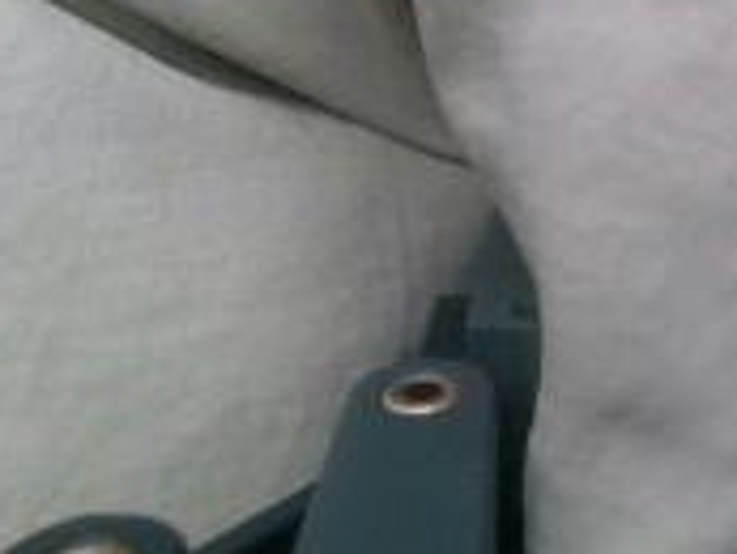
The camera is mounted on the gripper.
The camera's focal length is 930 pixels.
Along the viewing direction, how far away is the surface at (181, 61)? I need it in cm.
12.6 cm, roughly.
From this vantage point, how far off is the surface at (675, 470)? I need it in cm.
7.0 cm, roughly.
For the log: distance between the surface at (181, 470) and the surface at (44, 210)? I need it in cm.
Just about 3.3 cm.
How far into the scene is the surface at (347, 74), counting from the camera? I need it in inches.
About 4.5 in.
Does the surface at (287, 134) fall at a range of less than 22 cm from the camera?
yep
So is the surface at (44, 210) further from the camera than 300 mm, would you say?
nope
